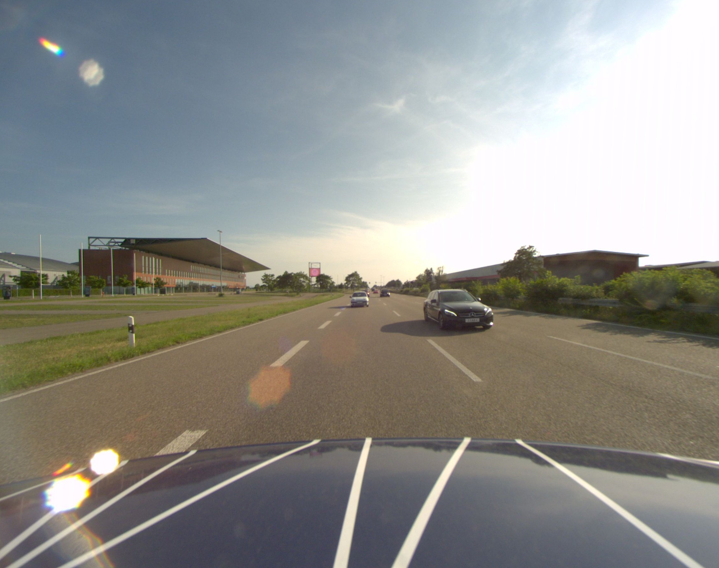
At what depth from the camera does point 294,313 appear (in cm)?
2264

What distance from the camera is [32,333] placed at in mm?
18114

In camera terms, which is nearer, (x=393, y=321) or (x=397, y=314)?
(x=393, y=321)

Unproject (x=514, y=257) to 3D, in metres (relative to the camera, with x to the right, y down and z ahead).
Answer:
(33.17, -5.70, 61.30)

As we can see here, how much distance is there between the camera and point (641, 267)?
68.5m

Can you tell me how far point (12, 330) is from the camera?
1882 centimetres

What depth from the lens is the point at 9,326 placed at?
807 inches

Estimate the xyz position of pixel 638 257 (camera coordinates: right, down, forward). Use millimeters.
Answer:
(68065, -6345, 69108)

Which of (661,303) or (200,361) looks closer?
(200,361)

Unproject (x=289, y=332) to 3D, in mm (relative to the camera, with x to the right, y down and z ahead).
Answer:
(-2880, 2017, 12042)

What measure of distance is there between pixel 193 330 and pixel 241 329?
233cm

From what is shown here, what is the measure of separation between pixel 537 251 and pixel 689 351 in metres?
60.6

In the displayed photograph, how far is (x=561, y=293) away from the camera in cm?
1561

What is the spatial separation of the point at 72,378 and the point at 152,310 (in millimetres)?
33688

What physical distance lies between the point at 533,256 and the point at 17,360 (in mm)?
67917

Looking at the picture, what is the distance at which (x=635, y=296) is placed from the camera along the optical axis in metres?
10.7

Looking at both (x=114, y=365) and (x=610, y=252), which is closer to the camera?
(x=114, y=365)

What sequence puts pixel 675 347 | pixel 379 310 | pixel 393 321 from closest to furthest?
pixel 675 347, pixel 393 321, pixel 379 310

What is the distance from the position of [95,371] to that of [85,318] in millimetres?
25533

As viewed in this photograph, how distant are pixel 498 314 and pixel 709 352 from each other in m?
9.98

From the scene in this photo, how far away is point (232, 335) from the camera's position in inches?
468

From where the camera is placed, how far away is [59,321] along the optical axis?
2337 cm

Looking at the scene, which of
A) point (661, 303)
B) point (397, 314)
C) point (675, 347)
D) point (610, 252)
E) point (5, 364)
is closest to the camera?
point (675, 347)
